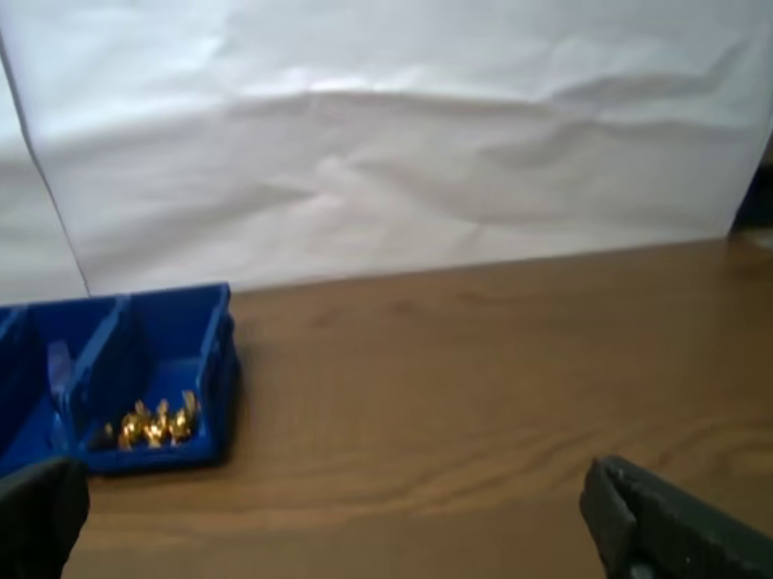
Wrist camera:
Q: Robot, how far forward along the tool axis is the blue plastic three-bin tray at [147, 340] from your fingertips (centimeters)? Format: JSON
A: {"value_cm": 34.7}
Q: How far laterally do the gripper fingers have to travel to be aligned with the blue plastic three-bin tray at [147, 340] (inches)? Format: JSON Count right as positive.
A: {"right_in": -7.7}
